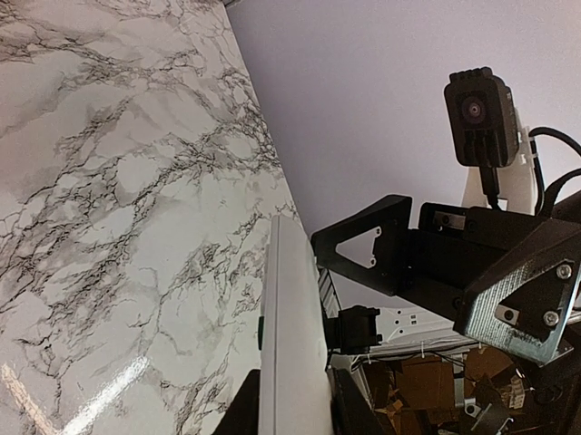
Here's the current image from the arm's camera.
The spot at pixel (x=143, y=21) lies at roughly 0.340 m from the camera.
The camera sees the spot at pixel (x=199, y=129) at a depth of 0.425 m.
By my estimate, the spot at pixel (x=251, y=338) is 0.426 m from the camera.
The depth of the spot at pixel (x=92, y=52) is 0.258 m.
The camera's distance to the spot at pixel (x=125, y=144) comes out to 0.296 m.
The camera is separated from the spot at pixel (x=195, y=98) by 0.431 m.
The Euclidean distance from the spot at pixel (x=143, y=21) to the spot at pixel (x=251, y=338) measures 0.495 m.
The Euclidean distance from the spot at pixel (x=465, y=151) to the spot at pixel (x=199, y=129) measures 0.375 m.
